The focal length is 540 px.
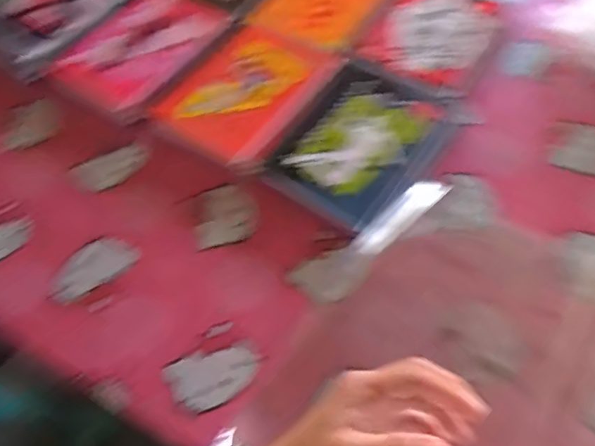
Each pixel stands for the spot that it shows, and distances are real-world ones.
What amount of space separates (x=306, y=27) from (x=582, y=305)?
0.502 meters

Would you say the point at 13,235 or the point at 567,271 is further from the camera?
the point at 13,235

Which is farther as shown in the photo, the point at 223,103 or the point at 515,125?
the point at 223,103

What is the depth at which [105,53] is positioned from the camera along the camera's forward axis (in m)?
0.811

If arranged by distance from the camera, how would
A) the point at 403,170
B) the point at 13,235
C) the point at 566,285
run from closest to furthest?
the point at 566,285 < the point at 403,170 < the point at 13,235

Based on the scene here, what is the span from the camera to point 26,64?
77.4 cm

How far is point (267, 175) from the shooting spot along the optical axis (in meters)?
0.650

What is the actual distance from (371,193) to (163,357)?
27.3cm

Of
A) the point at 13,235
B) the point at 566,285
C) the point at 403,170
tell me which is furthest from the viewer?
the point at 13,235

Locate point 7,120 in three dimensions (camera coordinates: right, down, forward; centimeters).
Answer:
(-40.3, -14.7, 81.8)

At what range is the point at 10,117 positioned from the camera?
81.5 centimetres

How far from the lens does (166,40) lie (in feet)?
2.639

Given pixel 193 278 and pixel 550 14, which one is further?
pixel 550 14

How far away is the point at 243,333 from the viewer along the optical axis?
0.571 meters

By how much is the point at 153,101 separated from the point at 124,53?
12.2 cm

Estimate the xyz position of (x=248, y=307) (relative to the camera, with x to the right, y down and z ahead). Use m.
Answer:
(-0.049, 0.086, 0.585)

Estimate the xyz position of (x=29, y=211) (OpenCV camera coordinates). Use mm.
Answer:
(-317, -17, 702)

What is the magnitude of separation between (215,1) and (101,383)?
1.891 ft

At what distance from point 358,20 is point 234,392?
1.734 feet

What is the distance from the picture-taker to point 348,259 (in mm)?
584

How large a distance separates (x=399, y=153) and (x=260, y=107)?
19.6 cm

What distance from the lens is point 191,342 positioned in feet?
1.903

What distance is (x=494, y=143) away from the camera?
2.089 ft
